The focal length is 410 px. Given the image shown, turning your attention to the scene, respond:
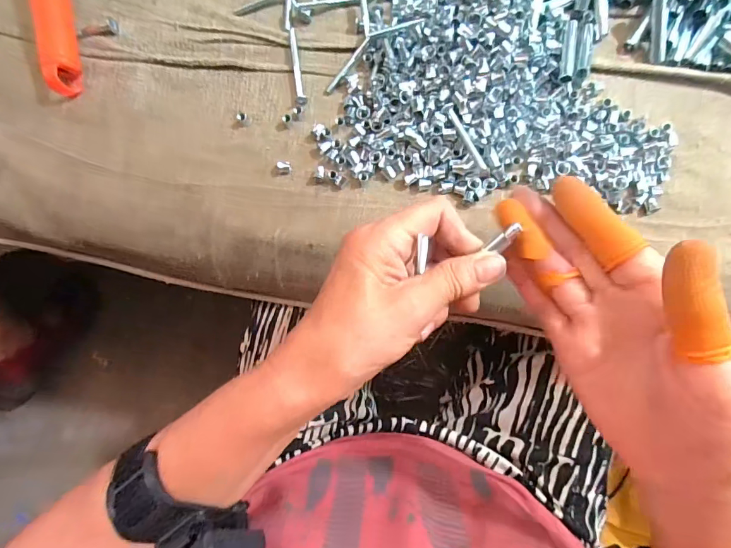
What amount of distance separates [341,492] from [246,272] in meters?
0.19

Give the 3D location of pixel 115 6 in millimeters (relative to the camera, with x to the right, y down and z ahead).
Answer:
(-207, -221, 354)

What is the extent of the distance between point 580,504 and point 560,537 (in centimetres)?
5.4

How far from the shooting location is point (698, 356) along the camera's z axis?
0.17 metres

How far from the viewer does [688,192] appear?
298 millimetres

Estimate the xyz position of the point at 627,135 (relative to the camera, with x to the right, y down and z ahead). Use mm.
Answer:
(192, -101, 302)

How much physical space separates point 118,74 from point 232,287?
193 mm

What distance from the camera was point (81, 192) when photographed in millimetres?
346

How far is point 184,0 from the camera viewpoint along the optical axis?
13.76 inches

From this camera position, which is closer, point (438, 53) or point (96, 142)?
point (438, 53)

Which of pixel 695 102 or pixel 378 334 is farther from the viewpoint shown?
pixel 695 102

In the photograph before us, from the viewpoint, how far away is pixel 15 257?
0.76m

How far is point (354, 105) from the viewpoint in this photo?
323 millimetres

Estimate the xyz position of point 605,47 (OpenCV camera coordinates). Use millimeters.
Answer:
(184, -172, 318)

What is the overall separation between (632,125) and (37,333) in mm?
1012

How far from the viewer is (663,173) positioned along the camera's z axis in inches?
11.64

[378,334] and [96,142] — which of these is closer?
[378,334]

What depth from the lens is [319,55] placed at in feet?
1.09

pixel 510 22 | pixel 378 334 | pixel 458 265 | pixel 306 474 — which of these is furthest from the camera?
pixel 306 474

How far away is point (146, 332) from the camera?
104.2cm

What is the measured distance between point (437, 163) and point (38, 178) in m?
0.32

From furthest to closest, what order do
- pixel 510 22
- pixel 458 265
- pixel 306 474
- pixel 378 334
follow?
pixel 306 474 → pixel 510 22 → pixel 458 265 → pixel 378 334

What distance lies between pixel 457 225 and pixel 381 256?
0.05 metres
